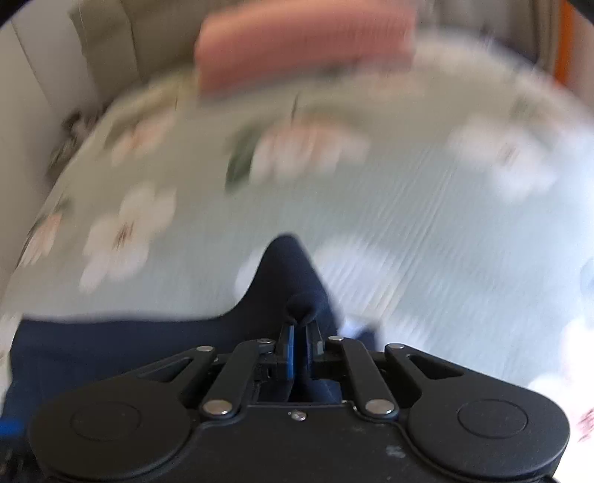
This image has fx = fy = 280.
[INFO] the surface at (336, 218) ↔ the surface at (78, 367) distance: 297 mm
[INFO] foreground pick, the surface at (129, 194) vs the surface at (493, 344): the surface at (493, 344)
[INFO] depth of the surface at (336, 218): 285 mm
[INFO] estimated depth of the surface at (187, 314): 238 mm
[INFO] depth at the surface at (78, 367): 172 mm
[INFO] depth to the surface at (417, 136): 367 mm
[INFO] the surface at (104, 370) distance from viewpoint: 171 mm
